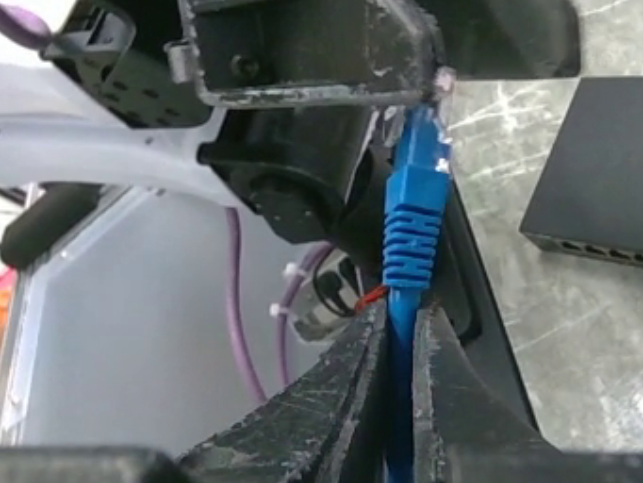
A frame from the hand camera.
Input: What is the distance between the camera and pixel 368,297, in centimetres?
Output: 47.9 centimetres.
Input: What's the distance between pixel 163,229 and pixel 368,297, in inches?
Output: 13.0 inches.
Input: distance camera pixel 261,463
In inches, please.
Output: 2.9 inches.
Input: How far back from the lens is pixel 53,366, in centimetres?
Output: 77.9 centimetres.
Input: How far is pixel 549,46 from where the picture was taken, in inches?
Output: 5.5 inches.
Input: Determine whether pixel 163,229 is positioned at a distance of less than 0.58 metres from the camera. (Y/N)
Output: N.
